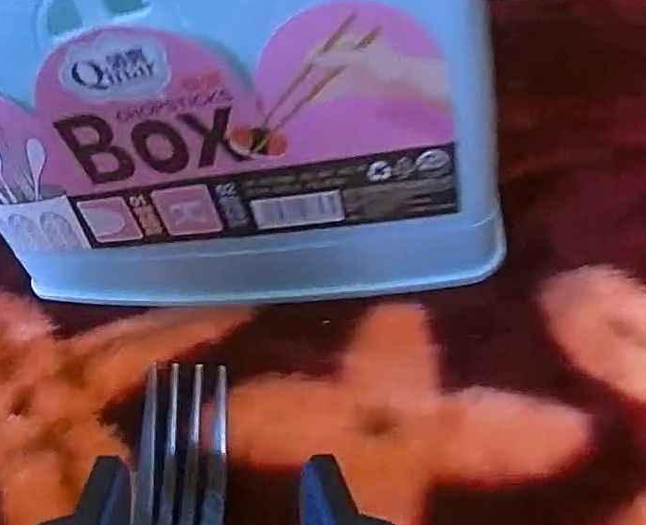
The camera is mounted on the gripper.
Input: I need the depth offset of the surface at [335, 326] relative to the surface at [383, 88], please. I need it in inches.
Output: 1.5 inches
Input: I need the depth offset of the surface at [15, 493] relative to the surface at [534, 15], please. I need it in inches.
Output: -7.9 inches
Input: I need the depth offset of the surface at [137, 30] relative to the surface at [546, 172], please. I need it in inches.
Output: -3.5 inches
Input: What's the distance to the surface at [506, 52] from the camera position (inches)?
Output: 12.1 inches
